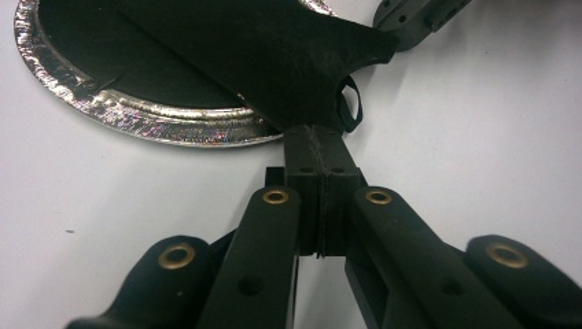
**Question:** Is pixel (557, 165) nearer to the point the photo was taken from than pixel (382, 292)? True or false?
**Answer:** false

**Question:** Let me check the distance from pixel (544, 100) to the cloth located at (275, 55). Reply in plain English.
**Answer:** As the crow flies, pixel (544, 100) to the cloth located at (275, 55) is 12.7 cm.

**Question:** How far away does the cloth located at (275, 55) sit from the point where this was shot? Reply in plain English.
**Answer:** Along the camera's viewing axis, the cloth located at (275, 55) is 12.5 cm out.

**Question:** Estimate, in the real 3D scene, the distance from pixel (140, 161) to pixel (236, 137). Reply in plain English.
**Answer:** Pixel (140, 161) and pixel (236, 137) sit about 4.1 cm from each other.

